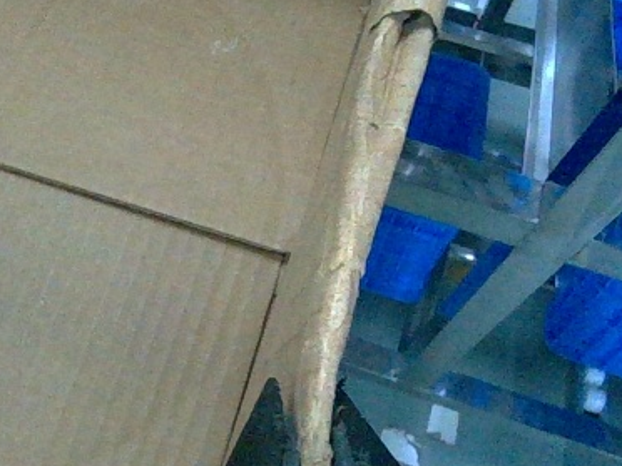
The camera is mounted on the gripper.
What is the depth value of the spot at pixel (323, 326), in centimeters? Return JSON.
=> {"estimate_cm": 9.1}
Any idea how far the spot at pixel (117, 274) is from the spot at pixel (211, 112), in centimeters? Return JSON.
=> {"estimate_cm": 8.3}
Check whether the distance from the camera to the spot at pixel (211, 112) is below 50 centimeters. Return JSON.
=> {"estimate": true}
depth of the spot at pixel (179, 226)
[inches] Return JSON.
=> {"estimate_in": 10.7}
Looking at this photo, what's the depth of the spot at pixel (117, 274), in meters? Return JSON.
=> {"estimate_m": 0.260}
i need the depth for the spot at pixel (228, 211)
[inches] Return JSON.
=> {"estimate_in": 10.8}
